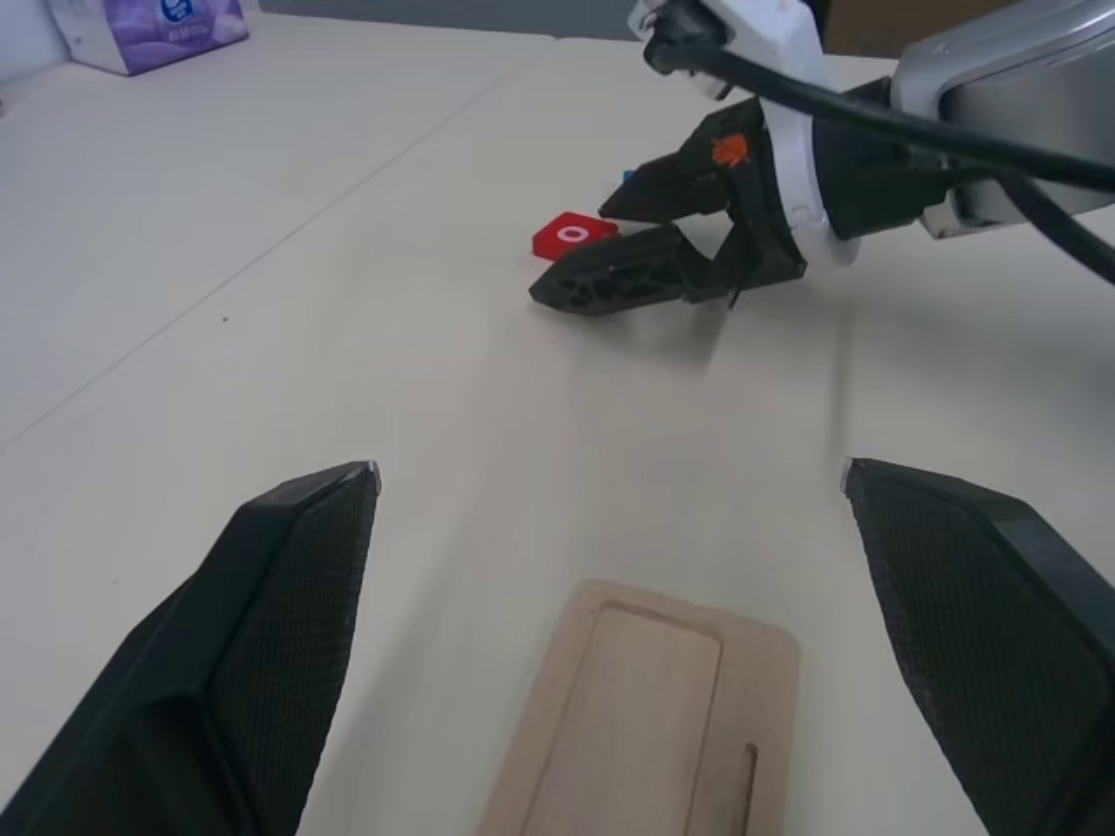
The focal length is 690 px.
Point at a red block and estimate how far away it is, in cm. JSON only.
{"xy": [570, 230], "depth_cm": 33.8}
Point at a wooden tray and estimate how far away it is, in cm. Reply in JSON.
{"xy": [655, 723], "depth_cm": 18.1}
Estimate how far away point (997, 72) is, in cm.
20.4
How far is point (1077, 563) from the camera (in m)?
0.07
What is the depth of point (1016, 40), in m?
0.20
